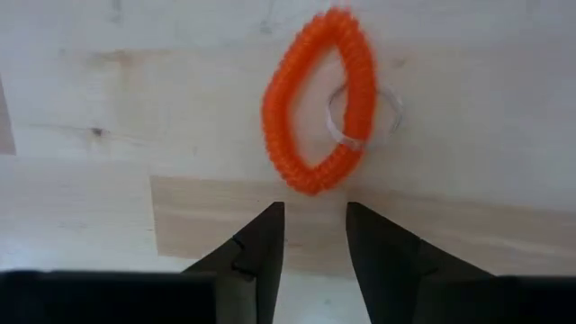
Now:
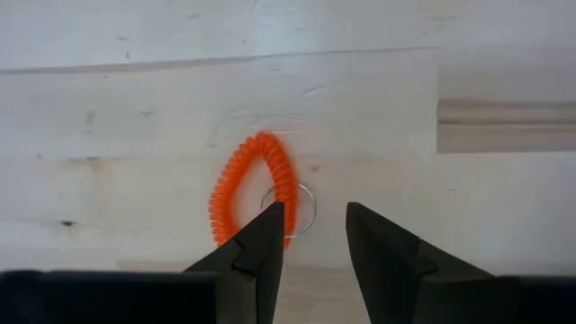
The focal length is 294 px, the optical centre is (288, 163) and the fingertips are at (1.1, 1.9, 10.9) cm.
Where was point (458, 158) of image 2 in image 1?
out of view
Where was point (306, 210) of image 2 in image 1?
[386, 119]
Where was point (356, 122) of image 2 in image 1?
out of view
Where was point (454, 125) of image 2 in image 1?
out of view
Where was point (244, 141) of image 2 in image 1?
[310, 21]
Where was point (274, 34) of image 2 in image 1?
out of view
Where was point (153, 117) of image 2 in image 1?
out of view
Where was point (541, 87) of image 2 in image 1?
out of view
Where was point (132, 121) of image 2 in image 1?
[167, 4]
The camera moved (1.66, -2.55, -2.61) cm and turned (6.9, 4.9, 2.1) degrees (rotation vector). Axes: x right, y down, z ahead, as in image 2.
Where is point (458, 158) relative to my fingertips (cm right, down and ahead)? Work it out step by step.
Match in image 1: out of view, so can't triangulate
Depth by eye ≈ 12.2 cm
Right of the camera = (x − centre x) × depth / focal length = (458 − 288) × 12.2 / 294 = 7.1 cm
Down from the camera = (y − centre y) × depth / focal length = (158 − 163) × 12.2 / 294 = -0.2 cm
Offset = (right, down, depth) − fingertips = (7.1, -0.2, 12.2) − (1.1, 1.9, 10.9) = (6.0, -2.1, 1.3) cm
Between the fingers? no
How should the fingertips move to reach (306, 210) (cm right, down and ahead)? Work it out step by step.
Match in image 1: (386, 119)
Lens distortion: small
Without the rotation = (386, 119) rotated by (-6.9, -4.9, -2.1) degrees = (357, 152)
Disparity in y = 152 − 210 = -58 px
Pixels from centre = 152 − 163 = -11 px
Depth = (focal length × move down − pixels from centre × move ahead) / disparity = (294 × (-2.55) − (-11) × (-2.61)) / (-58) = (-749.7 − 28.71) / (-58) = -778.41 / (-58) = 13.4 cm
Right of the camera = (x − centre x) × depth / focal length = (306 − 288) × 13.4 / 294 = 0.8 cm
Down from the camera = (y − centre y) × depth / focal length = (210 − 163) × 13.4 / 294 = 2.1 cm
Offset = (right, down, depth) − fingertips = (0.8, 2.1, 13.4) − (1.1, 1.9, 10.9) = (-0.3, 0.2, 2.5) cm
Between the fingers? no
